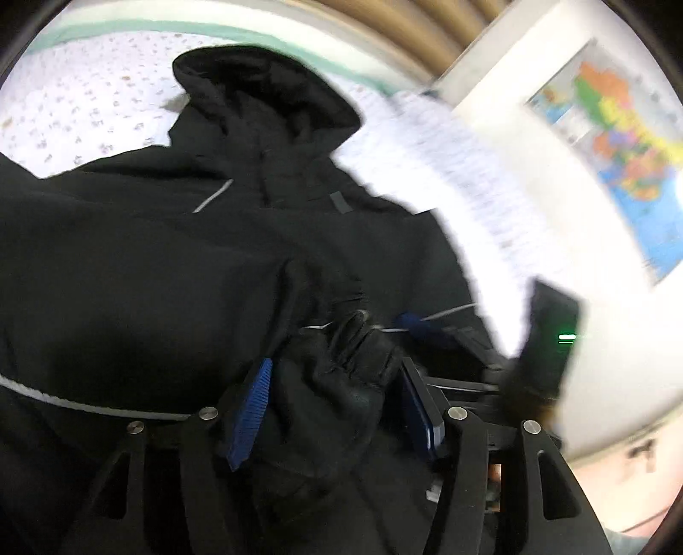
<question>Estimate the camera's range to the point at (454, 426).</question>
<answer>I'd estimate 8 centimetres.</answer>
<question>Depth to the point at (487, 100), please.</question>
<answer>I'd estimate 72 centimetres.</answer>
<question>How far into the scene is the point at (537, 223), counting from the camera?</question>
<answer>Maybe 59 centimetres.</answer>
<question>Which one is closer to the lens, the point at (362, 191) or the point at (494, 214), in this image?</question>
<answer>I'd say the point at (362, 191).</answer>
<question>depth of the point at (274, 370)</question>
<answer>12 centimetres, roughly.</answer>
<question>I want to know how far the point at (559, 270) is from the camera.</question>
<answer>Approximately 54 centimetres.</answer>
